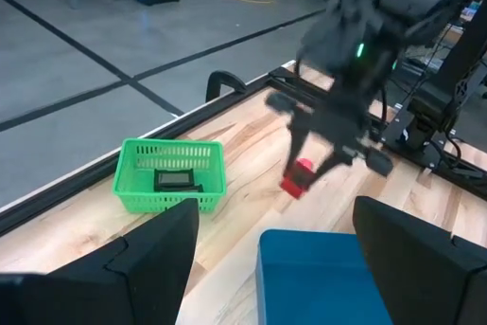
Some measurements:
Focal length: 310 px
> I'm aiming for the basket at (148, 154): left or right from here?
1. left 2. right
1
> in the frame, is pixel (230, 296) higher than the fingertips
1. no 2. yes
1
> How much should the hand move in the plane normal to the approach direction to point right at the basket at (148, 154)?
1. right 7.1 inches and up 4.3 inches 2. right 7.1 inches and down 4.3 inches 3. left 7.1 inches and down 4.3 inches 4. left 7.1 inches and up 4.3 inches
3
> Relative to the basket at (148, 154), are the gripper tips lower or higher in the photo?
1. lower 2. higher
1
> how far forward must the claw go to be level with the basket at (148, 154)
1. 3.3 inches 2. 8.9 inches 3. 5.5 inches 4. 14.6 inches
4
